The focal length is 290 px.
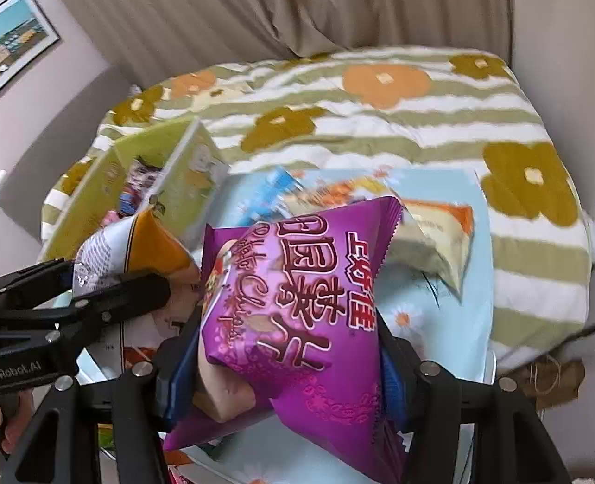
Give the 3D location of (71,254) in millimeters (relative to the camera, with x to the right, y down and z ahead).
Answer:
(-413, 24, 398)

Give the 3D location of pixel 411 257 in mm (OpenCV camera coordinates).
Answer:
(106, 14, 250)

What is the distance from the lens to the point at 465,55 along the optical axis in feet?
2.462

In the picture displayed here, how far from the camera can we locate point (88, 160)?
3.190 feet

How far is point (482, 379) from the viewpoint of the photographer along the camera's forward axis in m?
0.189

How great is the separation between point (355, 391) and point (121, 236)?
11.6 cm

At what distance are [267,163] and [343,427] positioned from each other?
0.699 m

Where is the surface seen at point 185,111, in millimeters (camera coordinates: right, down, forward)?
(-464, -548, 1035)

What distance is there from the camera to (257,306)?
8.3 centimetres

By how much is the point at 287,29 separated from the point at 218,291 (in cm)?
123.6

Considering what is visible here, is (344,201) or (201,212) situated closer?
(344,201)

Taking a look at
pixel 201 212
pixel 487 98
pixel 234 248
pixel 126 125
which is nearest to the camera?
pixel 234 248

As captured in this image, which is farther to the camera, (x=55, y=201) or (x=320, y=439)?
(x=55, y=201)

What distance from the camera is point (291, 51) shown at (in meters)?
1.113

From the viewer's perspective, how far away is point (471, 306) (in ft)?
0.783

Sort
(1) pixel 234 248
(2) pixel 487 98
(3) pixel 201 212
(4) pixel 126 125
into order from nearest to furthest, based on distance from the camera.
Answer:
(1) pixel 234 248, (3) pixel 201 212, (2) pixel 487 98, (4) pixel 126 125

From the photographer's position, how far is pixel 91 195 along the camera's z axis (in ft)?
1.422

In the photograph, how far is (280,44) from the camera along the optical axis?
1106mm

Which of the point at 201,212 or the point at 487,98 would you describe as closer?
the point at 201,212

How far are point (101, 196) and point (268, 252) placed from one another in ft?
1.721

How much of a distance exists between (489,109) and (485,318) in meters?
0.643

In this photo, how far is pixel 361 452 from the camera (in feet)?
0.247

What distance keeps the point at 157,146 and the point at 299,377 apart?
0.490 m
